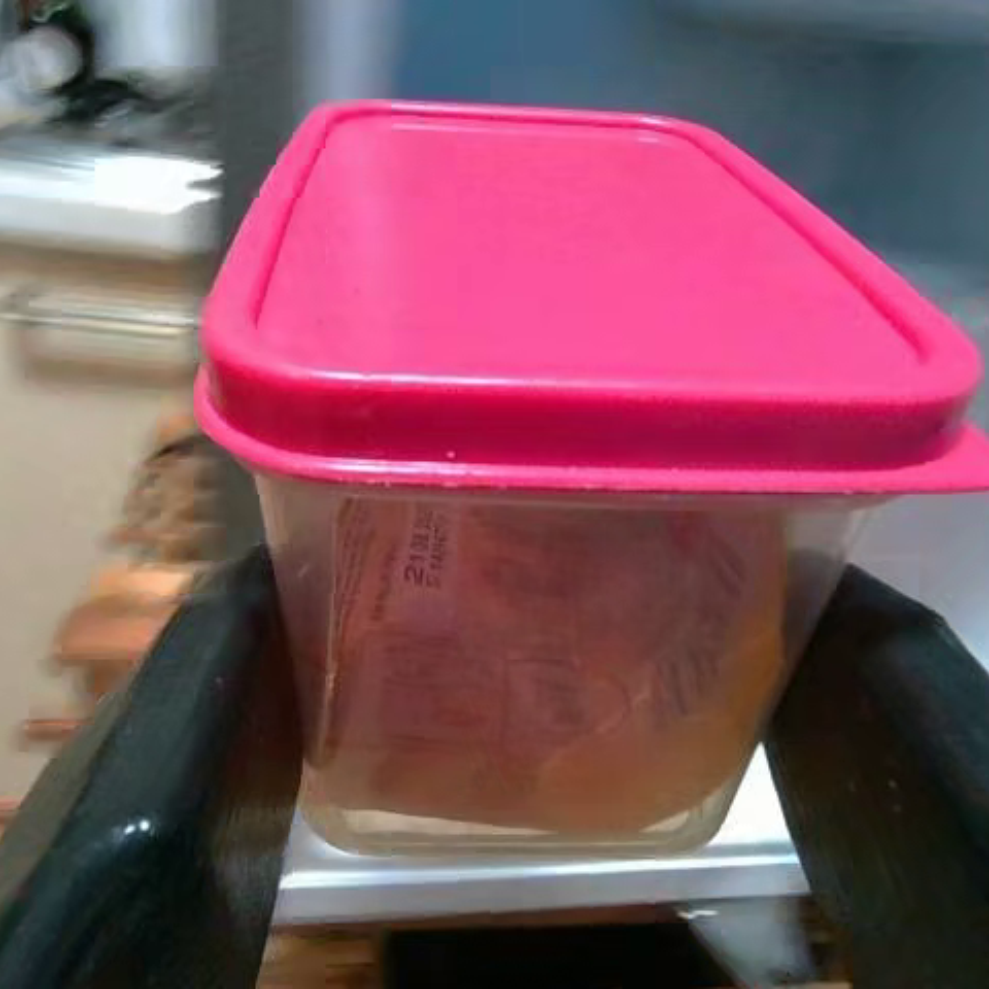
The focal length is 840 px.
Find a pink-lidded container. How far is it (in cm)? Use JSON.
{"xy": [569, 396], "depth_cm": 6.0}
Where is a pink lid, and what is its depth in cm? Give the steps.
Position in the image: (468, 297)
Edges: (214, 287), (941, 313)
Apparent span = sqrt((941 - 214)**2 + (313 - 287)**2) = 727 px
Real span ~ 6.4 cm
Distance = focal length * real span / apparent span = 840 * 6.4 / 727 = 7.4 cm
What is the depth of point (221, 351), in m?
0.062
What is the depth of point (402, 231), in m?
0.091
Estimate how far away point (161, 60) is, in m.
0.834
